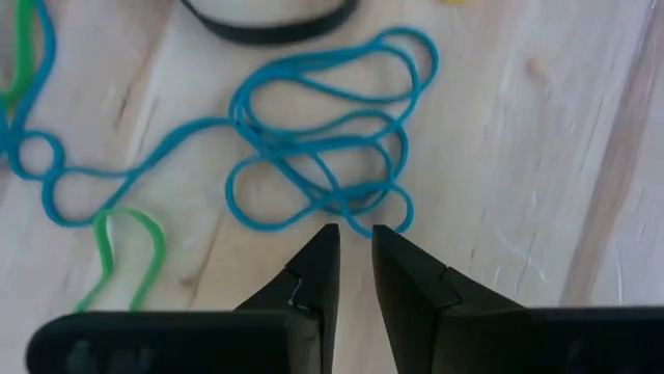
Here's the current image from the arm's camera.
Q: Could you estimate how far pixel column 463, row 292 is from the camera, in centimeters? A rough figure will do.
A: 6 centimeters
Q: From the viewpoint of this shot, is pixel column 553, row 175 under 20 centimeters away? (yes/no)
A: Yes
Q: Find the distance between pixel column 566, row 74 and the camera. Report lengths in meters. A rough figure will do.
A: 0.13 meters
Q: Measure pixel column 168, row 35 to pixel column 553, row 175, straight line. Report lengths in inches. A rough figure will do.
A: 6 inches
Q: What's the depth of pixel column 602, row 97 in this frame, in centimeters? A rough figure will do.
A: 13 centimeters
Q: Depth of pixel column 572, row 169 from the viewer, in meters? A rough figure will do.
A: 0.12 meters
